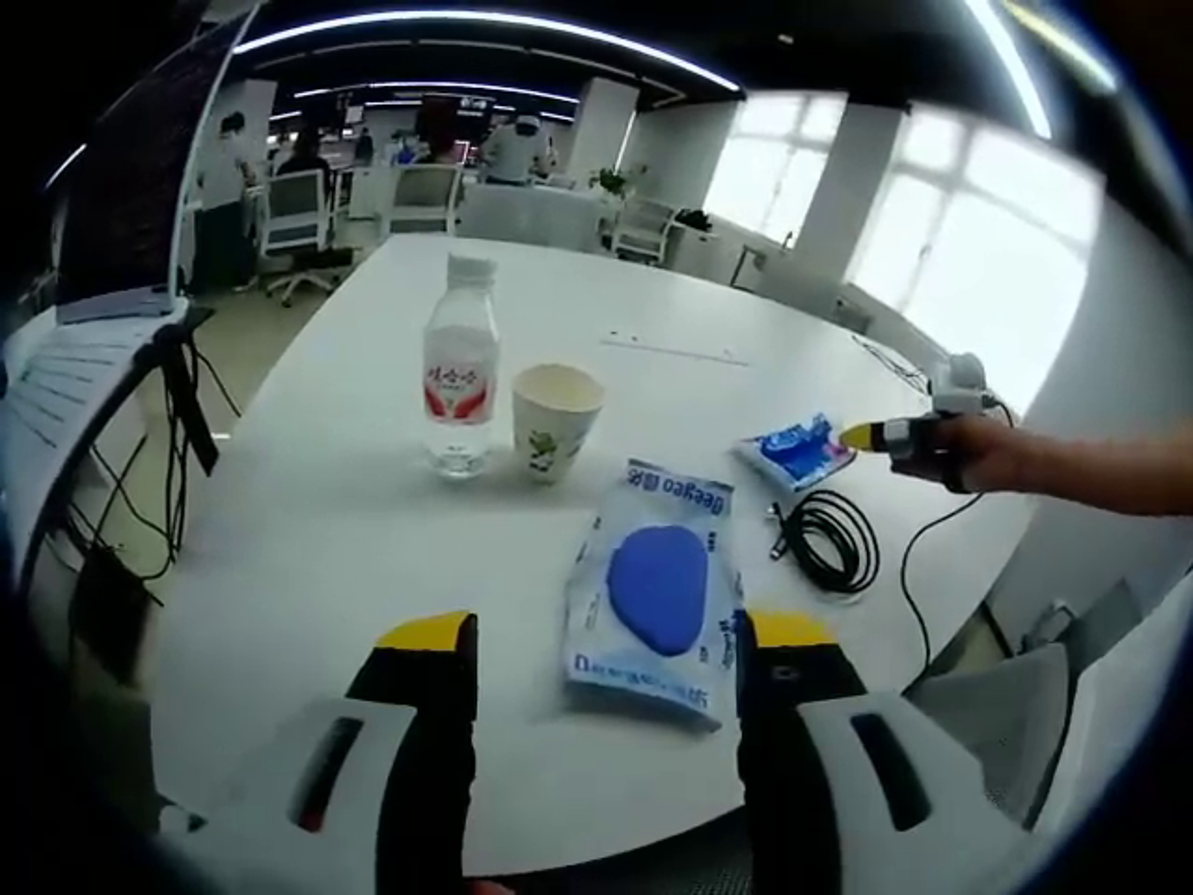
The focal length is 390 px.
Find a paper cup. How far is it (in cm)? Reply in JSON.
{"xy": [565, 414], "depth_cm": 27.9}
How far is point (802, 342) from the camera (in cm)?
97.7
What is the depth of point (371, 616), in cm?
19.7
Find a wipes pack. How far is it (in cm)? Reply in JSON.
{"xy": [657, 582], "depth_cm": 26.5}
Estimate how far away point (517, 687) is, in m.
0.195
